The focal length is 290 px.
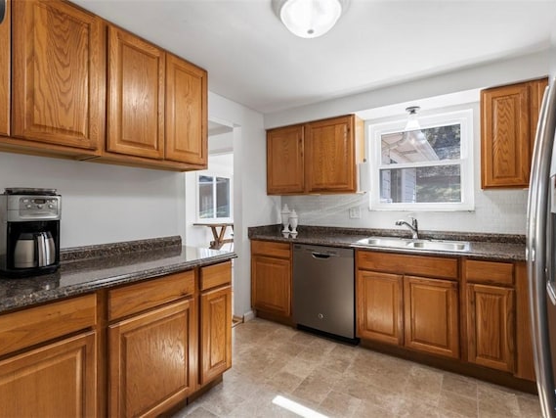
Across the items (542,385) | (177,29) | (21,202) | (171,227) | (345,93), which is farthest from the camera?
(345,93)

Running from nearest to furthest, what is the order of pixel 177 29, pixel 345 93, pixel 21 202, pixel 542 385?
pixel 542 385 → pixel 21 202 → pixel 177 29 → pixel 345 93

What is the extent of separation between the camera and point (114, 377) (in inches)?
54.3

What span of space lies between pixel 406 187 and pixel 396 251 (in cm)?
98

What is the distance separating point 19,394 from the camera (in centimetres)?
108

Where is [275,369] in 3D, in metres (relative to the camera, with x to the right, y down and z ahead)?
(-0.02, 1.24, 2.23)

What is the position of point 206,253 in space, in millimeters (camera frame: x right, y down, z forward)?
(-509, 314, 2039)

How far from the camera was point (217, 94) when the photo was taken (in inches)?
113

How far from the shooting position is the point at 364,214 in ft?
10.5

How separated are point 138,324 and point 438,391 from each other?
201cm

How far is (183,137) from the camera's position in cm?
212

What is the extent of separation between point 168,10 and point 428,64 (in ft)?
6.26

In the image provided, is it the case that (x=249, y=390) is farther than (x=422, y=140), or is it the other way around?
(x=422, y=140)

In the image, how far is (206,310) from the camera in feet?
6.08

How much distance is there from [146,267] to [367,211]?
2368mm

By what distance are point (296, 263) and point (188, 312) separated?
137cm

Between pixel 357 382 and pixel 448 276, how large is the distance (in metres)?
1.03

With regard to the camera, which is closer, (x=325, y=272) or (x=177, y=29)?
(x=177, y=29)

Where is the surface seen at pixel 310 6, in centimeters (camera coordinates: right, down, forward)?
(17, -107, 152)

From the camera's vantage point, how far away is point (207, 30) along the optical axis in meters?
1.83

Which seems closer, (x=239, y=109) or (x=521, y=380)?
(x=521, y=380)

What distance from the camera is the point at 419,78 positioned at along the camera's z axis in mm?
2522

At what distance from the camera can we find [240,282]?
3.21m
